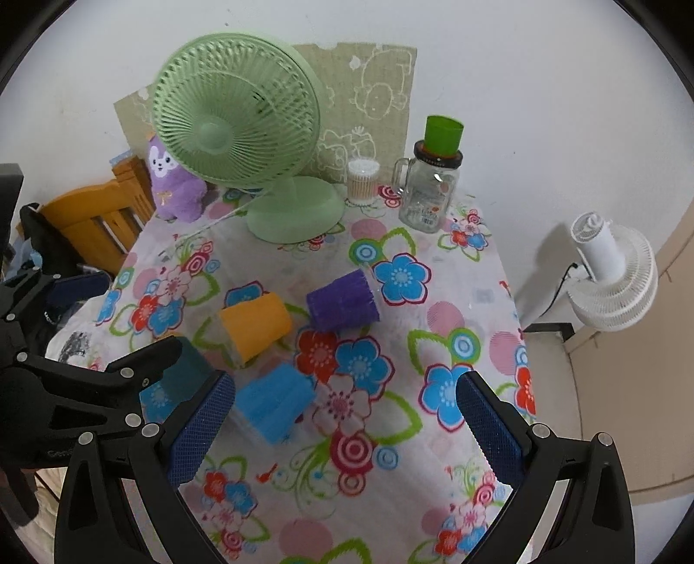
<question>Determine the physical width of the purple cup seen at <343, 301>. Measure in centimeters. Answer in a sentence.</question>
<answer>In reality, the purple cup seen at <343, 301> is 7.4 cm wide.</answer>
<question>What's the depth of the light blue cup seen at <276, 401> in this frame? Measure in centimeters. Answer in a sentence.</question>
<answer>The camera is separated from the light blue cup seen at <276, 401> by 23.2 cm.</answer>
